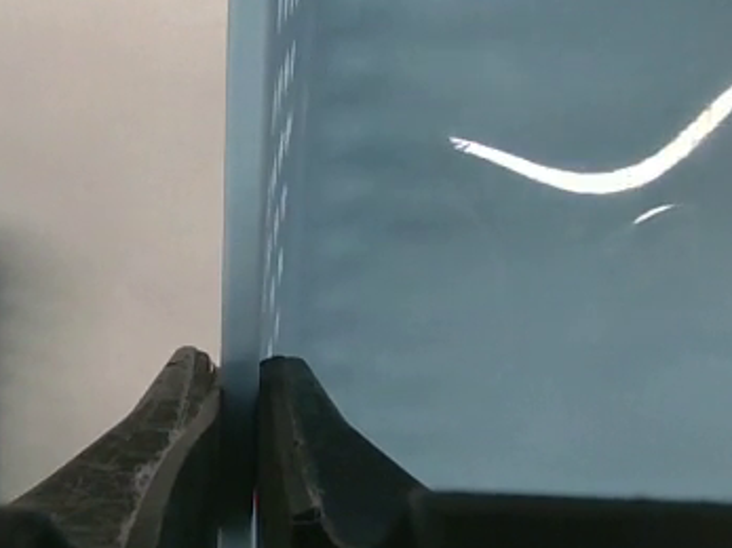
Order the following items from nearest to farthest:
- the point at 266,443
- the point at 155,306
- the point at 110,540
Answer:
the point at 110,540
the point at 266,443
the point at 155,306

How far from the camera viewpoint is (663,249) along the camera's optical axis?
0.794ft

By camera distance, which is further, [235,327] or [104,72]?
[104,72]

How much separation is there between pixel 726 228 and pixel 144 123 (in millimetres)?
173

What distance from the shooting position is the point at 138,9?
9.69 inches

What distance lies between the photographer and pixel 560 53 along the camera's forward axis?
228mm

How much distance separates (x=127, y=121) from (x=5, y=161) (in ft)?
0.169

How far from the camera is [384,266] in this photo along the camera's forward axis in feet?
0.852

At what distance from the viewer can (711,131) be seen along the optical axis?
0.229m

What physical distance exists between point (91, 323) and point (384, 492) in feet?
0.749

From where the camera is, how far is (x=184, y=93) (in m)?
0.253

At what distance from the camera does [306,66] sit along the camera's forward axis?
9.52 inches

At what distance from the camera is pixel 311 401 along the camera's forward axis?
0.116 metres

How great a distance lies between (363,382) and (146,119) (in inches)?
4.35

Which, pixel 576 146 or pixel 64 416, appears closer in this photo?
pixel 576 146

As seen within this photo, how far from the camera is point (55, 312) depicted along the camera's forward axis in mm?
292

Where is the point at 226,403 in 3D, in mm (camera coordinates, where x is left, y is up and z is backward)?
(21, -19, -122)

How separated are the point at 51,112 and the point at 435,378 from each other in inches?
6.02

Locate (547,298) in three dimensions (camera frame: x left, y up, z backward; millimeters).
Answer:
(-52, -7, -253)

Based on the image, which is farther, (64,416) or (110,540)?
(64,416)

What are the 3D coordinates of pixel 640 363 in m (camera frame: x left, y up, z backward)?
(-0.079, -0.026, -0.254)

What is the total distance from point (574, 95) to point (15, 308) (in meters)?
0.206

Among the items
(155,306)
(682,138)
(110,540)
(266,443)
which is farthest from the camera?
(155,306)
